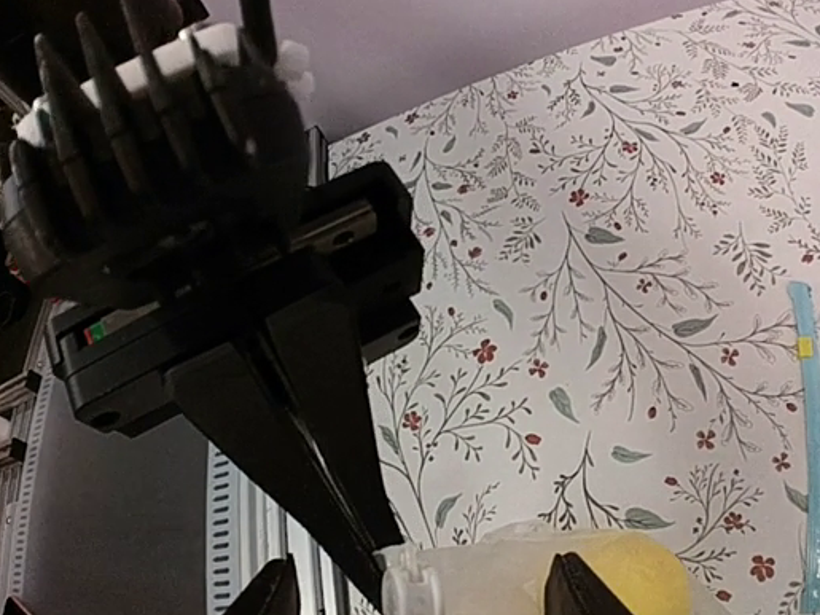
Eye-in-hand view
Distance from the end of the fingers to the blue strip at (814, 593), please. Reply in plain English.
30.0 cm in a straight line.
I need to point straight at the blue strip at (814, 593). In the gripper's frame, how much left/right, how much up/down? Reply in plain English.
It's 23.8 cm to the right and 16.8 cm down.
